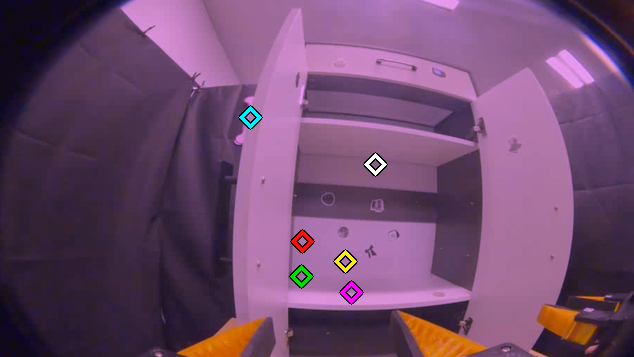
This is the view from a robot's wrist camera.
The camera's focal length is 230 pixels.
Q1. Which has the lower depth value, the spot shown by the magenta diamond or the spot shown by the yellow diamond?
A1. spot shown by the magenta diamond

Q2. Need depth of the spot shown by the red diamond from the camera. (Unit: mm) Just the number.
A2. 738

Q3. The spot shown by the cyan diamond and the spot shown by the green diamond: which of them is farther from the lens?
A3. spot shown by the green diamond

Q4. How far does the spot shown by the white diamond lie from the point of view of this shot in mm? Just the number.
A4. 786

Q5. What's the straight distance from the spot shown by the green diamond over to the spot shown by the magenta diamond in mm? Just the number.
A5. 199

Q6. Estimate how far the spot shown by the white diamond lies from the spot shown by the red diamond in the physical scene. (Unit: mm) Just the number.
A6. 406

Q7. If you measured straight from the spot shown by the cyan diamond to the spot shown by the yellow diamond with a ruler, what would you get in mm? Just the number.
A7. 657

